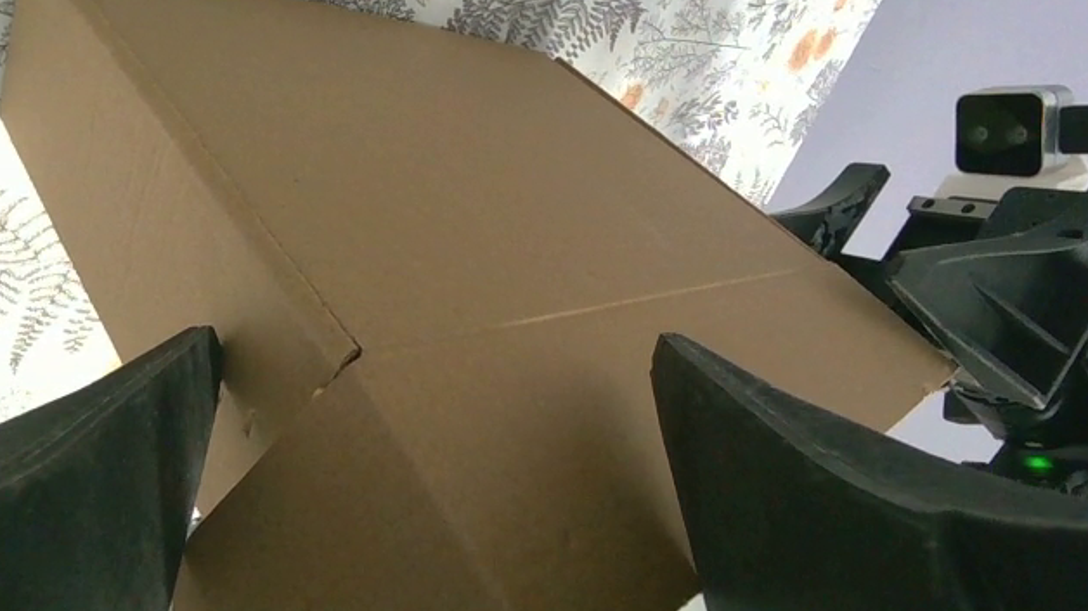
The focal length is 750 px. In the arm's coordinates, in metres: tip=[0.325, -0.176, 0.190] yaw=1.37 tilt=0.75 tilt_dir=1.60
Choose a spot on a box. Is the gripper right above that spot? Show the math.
Box: pixel (343, 182)
Where the gripper would land: (441, 335)
Offset right in the image ≈ 0.010 m, ignoring height (the point only appears left of the landing spot because of the viewpoint)
Offset up in the image ≈ 0.008 m
Image right, in the arm's axes = (cos(yaw), sin(yaw)) = (cos(1.37), sin(1.37)) = (0.199, 0.980)
Image up, in the arm's axes = (-sin(yaw), cos(yaw)) = (-0.980, 0.199)
Move = offset right × image right + offset up × image up = 0.010 × (0.199, 0.980) + 0.008 × (-0.980, 0.199) = (-0.006, 0.011) m
Goal = tip + move = (0.325, -0.176) + (-0.006, 0.011) = (0.319, -0.165) m
Distance to move = √((-0.006)² + 0.011²) = 0.013 m
Lined up (within 0.02 m)? 0.013 < 0.02, so yes
